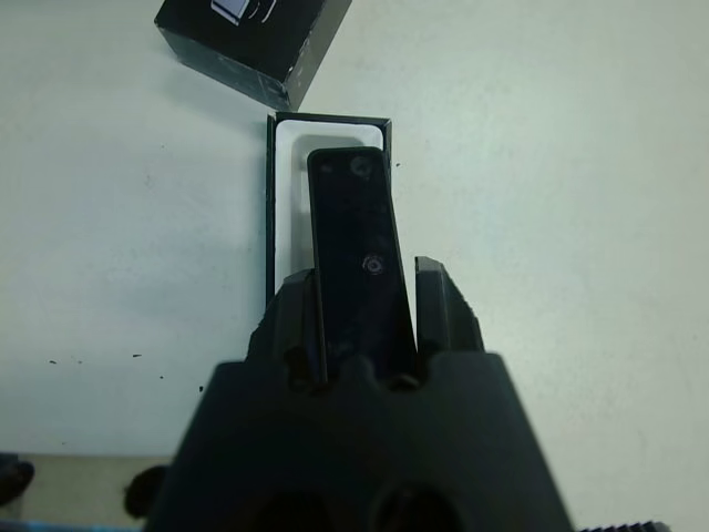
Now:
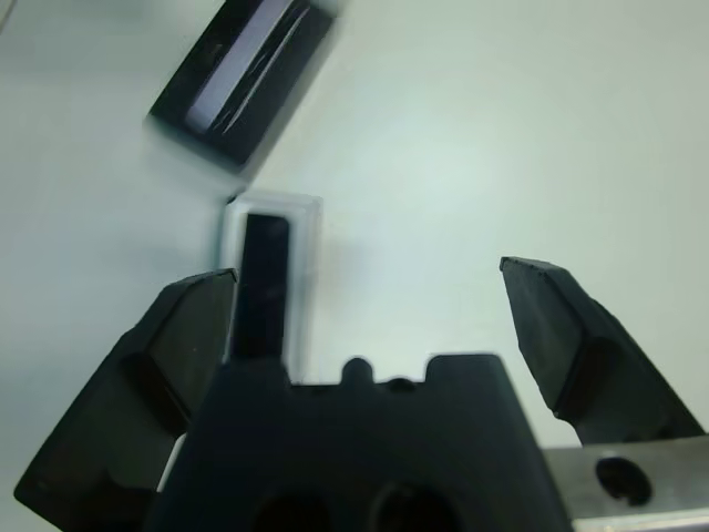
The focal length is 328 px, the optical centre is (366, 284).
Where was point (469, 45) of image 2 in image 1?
out of view
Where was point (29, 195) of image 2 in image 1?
[34, 141]
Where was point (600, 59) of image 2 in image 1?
out of view
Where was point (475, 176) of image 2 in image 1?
[610, 75]
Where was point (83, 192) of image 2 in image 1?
[95, 131]
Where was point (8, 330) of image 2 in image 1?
[28, 307]
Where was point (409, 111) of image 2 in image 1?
out of view
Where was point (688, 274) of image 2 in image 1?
out of view
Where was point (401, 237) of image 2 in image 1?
[504, 169]
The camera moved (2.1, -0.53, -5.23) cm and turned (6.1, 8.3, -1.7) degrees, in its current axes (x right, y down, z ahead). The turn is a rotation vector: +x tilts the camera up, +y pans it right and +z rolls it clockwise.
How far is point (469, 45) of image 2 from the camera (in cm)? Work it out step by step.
Same point in image 1: out of view, so can't triangulate
Estimated depth: about 24.7 cm
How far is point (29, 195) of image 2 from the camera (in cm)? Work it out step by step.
Same point in image 1: (34, 141)
Lens distortion: too large to triangulate
Estimated depth: about 17.9 cm
